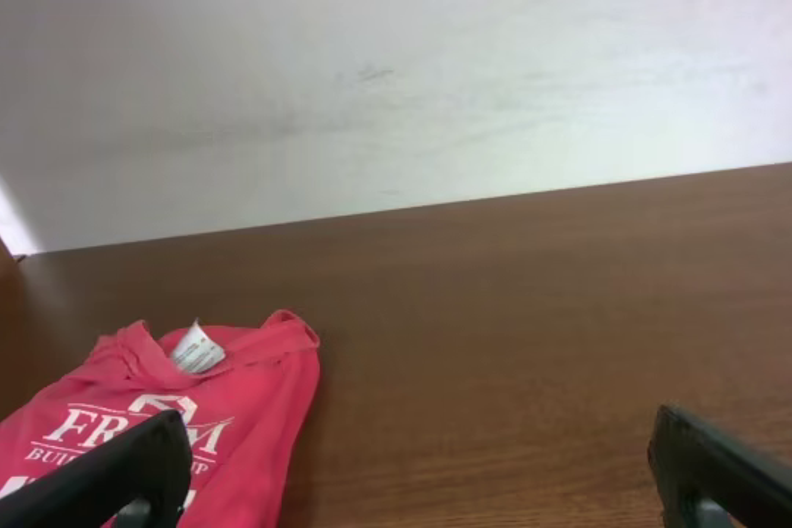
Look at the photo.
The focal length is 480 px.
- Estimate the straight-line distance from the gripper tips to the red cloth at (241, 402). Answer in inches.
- 9.7in
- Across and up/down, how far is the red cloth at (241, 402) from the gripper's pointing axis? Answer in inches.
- left by 4.6in, down by 5.6in
